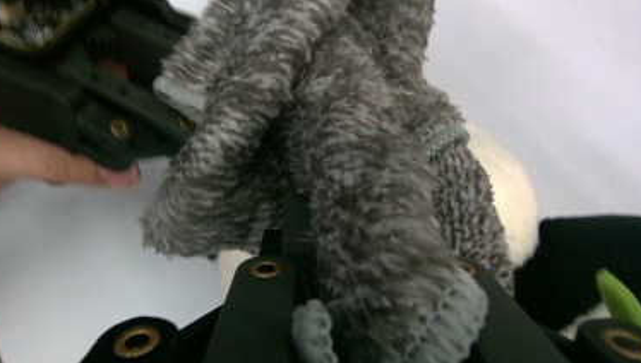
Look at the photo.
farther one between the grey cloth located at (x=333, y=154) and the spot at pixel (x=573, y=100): the spot at pixel (x=573, y=100)
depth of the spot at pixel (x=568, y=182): 21 centimetres
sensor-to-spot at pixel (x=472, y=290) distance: 6 centimetres
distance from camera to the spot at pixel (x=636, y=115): 22 centimetres
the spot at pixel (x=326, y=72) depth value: 9 centimetres
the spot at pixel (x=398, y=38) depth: 11 centimetres
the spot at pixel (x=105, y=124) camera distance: 12 centimetres
